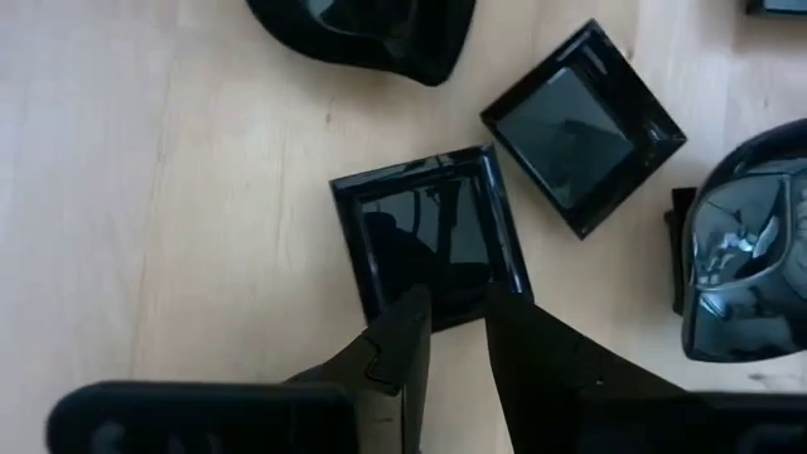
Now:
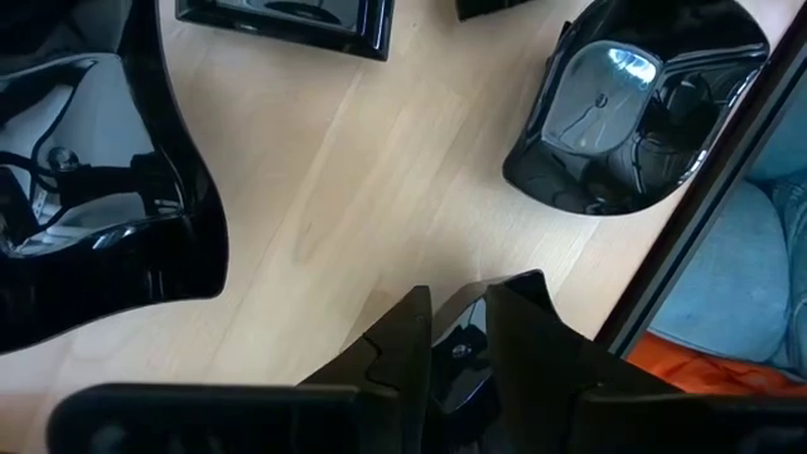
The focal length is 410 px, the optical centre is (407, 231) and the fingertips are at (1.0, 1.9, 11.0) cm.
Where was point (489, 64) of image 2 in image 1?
[616, 244]
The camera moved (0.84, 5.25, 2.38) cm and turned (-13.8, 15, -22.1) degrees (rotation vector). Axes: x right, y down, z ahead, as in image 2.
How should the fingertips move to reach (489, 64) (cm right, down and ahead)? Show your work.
In image 1: (616, 244)
Lens distortion: small
Corrected for the turn = (616, 244) rotated by (13.8, -15, 22.1) degrees = (496, 201)
Parallax in y = 201 − 64 = 137 px
Pixels from centre = 201 − 231 = -30 px
Depth = (focal length × move down − pixels from centre × move ahead) ÷ parallax = (410 × 5.25 − (-30) × 2.38) ÷ 137 = (2152.5 − (-71.4)) ÷ 137 = 2223.9 ÷ 137 = 16.2 cm
Right of the camera = (x − centre x) × depth ÷ focal length = (489 − 407) × 16.2 ÷ 410 = 3.2 cm
Down from the camera = (y − centre y) × depth ÷ focal length = (64 − 231) × 16.2 ÷ 410 = -6.6 cm
From the fingertips = (right, down, depth) − fingertips = (3.2, -6.6, 16.2) − (1.0, 1.9, 11.0) = (2.2, -8.5, 5.2) cm
Would the fingertips close on that exact spot? no
